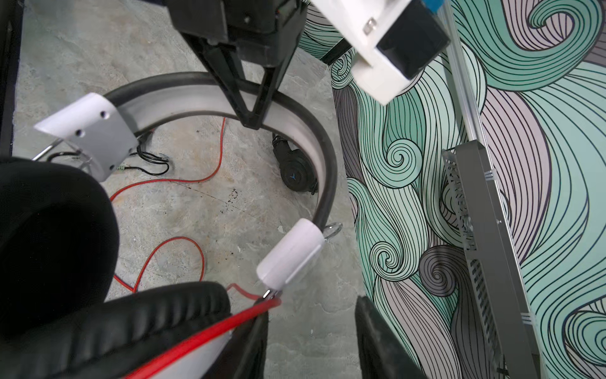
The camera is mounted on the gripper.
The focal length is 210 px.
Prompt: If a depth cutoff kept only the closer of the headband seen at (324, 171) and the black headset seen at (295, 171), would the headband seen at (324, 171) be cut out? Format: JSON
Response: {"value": "no"}

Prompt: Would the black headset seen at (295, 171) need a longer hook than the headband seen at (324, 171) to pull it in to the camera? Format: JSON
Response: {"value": "yes"}

